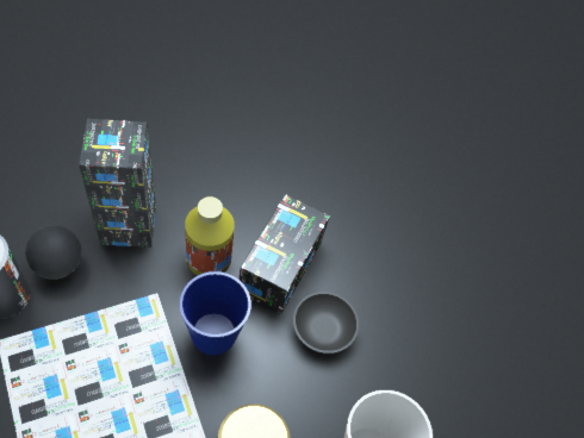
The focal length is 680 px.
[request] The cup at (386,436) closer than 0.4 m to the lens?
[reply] no
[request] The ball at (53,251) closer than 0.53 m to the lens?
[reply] no
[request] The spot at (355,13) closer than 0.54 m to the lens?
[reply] no
